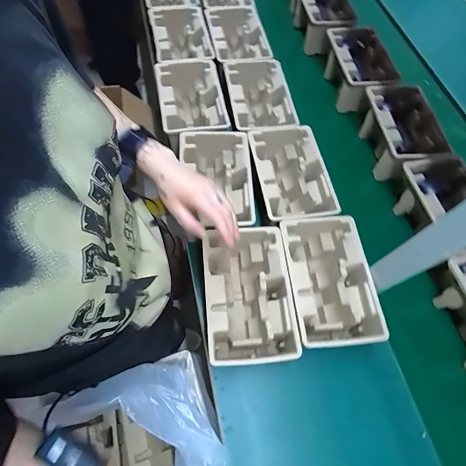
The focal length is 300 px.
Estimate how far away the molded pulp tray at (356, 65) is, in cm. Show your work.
Edge pixels: (355, 27), (355, 112)
Actual size: about 24.0 cm
Size in pixels = 112 - 27 = 85 px
Distance from the camera = focal length * actual size / size in pixels = 300 * 24.0 / 85 = 84.7 cm
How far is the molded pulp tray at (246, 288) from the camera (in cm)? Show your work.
Edge pixels: (252, 228), (252, 365)
Actual size: about 24.8 cm
Size in pixels = 365 - 228 = 137 px
Distance from the camera = focal length * actual size / size in pixels = 300 * 24.8 / 137 = 54.3 cm
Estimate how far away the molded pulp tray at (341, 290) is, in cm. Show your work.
Edge pixels: (322, 217), (346, 346)
Actual size: about 24.3 cm
Size in pixels = sqrt((346 - 322)^2 + (346 - 217)^2) = 131 px
Distance from the camera = focal length * actual size / size in pixels = 300 * 24.3 / 131 = 55.6 cm
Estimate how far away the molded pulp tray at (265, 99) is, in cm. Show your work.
Edge pixels: (253, 58), (267, 126)
Actual size: about 17.4 cm
Size in pixels = sqrt((267 - 253)^2 + (126 - 58)^2) = 69 px
Distance from the camera = focal length * actual size / size in pixels = 300 * 17.4 / 69 = 75.7 cm
